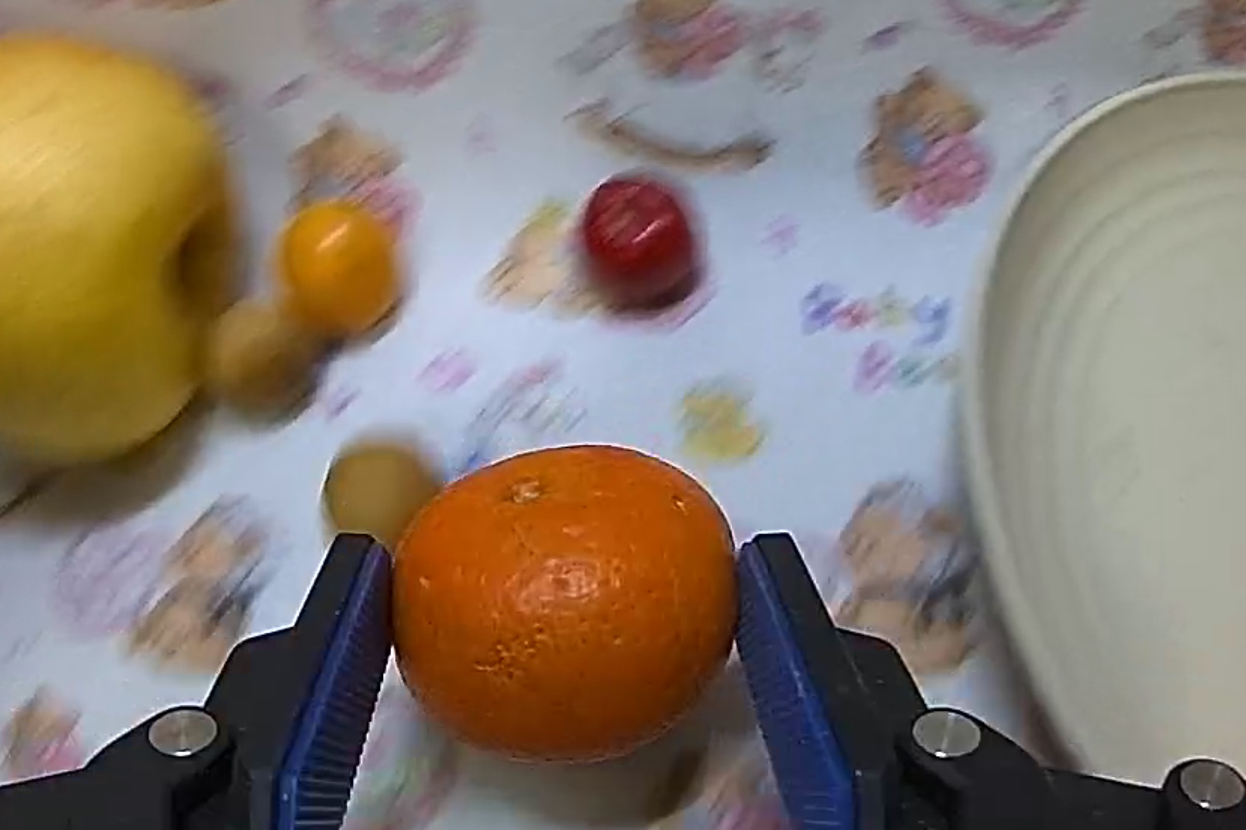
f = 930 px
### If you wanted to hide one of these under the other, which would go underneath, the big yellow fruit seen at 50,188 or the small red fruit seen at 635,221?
The small red fruit.

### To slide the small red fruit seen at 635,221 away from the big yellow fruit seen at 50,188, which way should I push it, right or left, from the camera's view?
Right.

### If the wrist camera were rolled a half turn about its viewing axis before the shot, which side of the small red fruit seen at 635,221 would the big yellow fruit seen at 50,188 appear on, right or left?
Right.

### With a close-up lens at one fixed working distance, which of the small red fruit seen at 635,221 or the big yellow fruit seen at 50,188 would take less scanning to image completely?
The small red fruit.

